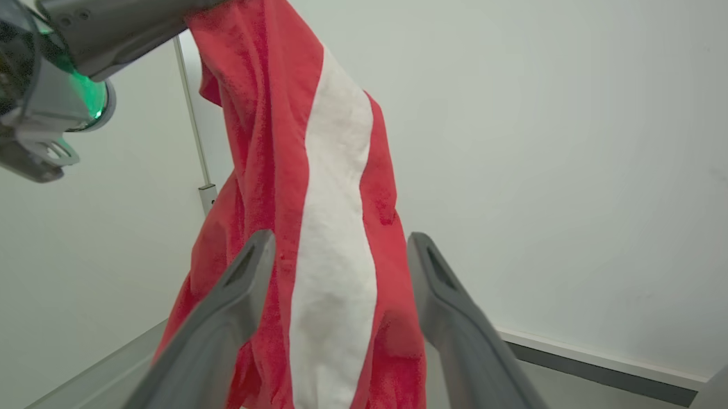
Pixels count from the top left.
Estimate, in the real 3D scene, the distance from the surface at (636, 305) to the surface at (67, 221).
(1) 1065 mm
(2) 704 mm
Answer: 1
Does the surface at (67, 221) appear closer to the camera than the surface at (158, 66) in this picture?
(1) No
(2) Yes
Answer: 2
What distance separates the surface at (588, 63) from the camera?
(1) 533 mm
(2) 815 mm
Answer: 1
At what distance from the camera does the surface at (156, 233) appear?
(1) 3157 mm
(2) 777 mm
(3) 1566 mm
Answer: 2
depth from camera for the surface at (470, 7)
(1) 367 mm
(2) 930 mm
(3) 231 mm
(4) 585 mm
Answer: 4
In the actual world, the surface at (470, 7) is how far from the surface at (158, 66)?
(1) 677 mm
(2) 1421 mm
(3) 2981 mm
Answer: 1
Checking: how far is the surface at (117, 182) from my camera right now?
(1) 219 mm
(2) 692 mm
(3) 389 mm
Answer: 2
